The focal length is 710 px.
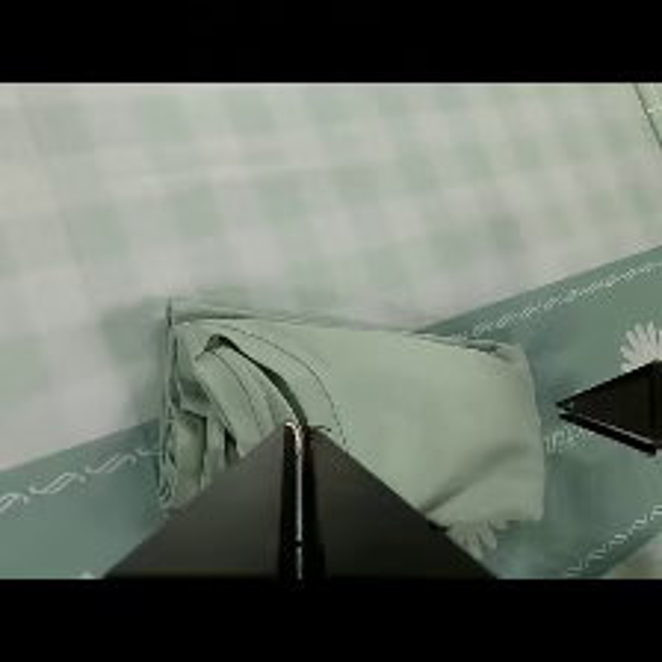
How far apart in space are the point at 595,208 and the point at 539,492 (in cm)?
32.5

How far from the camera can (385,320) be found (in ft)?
1.915

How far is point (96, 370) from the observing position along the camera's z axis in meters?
0.461

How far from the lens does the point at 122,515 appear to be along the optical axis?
0.445 m

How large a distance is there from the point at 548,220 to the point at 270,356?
14.31 inches

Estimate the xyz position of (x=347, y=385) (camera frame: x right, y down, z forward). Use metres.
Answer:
(0.029, 0.032, 0.523)

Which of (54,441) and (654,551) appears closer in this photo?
(54,441)

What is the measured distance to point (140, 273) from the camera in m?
0.492

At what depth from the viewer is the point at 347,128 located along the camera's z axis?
0.615m

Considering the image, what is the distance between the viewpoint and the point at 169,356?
1.569ft

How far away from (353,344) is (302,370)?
51mm

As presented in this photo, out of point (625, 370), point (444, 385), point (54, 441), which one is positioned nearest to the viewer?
point (54, 441)

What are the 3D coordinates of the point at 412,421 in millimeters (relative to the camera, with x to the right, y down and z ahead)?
(79, 60, 540)

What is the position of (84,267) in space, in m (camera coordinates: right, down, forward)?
(-0.150, -0.050, 0.474)

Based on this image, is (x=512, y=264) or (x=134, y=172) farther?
(x=512, y=264)

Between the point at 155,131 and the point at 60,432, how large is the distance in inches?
9.14

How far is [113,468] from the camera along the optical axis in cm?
45.0

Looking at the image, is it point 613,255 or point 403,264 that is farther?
point 613,255

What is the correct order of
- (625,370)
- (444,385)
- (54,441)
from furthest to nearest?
(625,370), (444,385), (54,441)

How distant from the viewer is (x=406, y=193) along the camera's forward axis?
0.628m

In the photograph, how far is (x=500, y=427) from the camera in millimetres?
592

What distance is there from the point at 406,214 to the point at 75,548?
0.381m

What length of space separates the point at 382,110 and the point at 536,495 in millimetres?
365
